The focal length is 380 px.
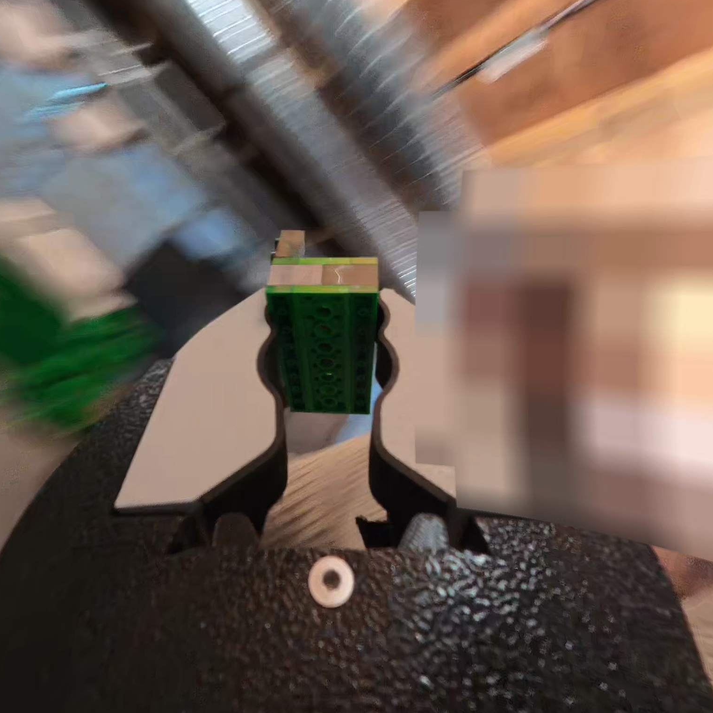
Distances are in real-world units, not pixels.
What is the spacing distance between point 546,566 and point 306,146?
2.910m

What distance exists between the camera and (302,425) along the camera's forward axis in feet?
4.834

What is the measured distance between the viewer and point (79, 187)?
336.1 centimetres

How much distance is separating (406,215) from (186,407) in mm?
3160

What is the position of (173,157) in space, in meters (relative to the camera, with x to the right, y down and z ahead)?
(-1.722, -1.875, 3.227)

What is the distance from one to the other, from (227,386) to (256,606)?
1.80 inches

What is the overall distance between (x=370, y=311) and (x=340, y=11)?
253.7 cm

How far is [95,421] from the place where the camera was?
0.444 m

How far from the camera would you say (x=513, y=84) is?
7.788 feet

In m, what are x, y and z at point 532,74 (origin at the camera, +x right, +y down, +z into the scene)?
(1.097, -1.776, 2.285)

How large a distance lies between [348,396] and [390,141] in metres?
2.619

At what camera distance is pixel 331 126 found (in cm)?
255.4

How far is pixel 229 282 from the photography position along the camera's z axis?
9.983 ft

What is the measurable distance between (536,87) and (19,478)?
308.2 cm

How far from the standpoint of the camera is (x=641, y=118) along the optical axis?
2133 mm

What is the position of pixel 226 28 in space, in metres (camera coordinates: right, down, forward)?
(-0.809, -2.046, 2.087)

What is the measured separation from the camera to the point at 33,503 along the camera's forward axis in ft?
0.200

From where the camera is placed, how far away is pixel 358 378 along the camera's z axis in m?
0.132
